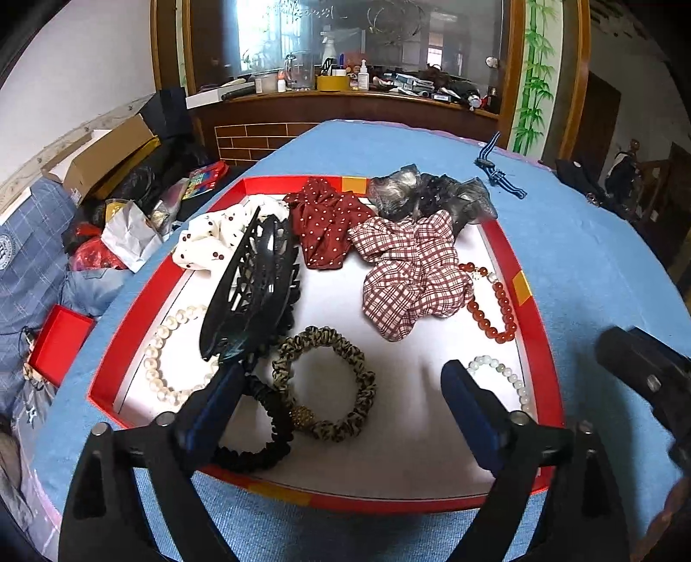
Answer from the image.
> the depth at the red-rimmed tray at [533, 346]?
0.138 m
